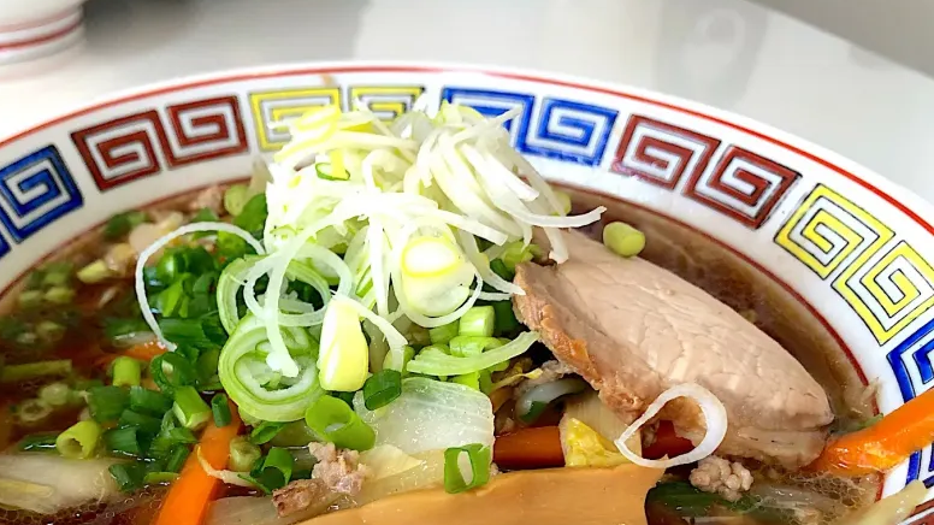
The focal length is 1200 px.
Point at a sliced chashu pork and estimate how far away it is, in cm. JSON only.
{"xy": [671, 351], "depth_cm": 21.6}
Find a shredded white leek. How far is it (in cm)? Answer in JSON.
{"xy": [382, 223], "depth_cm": 21.3}
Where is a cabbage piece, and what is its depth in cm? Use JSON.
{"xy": [31, 482], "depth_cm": 21.3}
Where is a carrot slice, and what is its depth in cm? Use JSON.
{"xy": [191, 495], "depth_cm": 20.7}
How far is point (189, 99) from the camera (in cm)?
28.0
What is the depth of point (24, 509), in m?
0.209
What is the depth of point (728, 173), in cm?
26.7
